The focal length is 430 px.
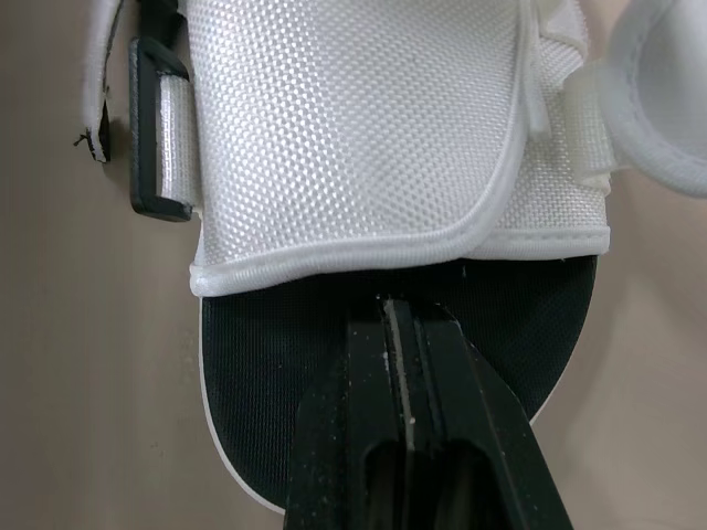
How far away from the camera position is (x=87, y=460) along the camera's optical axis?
3.95 inches

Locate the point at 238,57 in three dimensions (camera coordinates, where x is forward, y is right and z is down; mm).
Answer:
(81, -22, -40)

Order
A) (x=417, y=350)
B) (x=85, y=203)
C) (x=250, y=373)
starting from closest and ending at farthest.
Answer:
(x=417, y=350) → (x=250, y=373) → (x=85, y=203)

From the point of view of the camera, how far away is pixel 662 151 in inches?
3.08

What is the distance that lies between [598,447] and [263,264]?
0.371 feet

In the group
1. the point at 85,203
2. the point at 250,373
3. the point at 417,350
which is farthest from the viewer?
the point at 85,203

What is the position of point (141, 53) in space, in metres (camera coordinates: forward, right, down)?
(0.084, -0.042, -0.042)

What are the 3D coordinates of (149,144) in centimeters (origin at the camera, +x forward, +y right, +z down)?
(8.2, -3.9, -2.3)

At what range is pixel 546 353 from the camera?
0.341 feet

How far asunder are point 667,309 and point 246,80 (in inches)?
5.46

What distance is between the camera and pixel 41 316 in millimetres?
111

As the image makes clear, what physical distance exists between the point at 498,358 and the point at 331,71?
71 mm

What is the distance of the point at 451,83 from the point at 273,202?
4.2cm

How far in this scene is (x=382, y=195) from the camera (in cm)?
7.8

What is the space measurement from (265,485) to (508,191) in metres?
0.080

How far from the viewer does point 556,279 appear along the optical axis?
104mm

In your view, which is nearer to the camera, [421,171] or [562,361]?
[421,171]

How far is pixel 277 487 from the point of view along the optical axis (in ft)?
0.303

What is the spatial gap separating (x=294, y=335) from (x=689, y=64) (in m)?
0.085

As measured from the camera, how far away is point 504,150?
0.085 m

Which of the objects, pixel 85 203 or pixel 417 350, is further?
pixel 85 203

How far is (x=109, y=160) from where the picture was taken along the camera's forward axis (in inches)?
4.90
